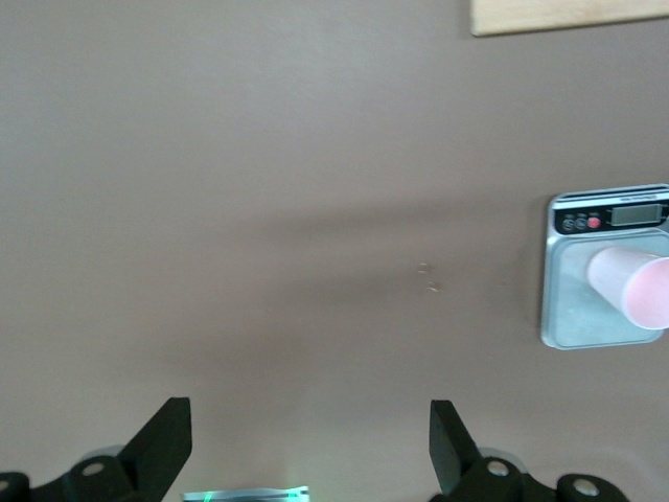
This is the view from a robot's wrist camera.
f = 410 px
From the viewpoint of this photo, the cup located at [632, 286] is 397 mm away.
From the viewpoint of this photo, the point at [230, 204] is 487 mm away.
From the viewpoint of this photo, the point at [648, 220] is 475 mm away.
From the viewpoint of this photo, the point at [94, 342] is 545 mm away.
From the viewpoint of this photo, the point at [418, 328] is 539 mm away.
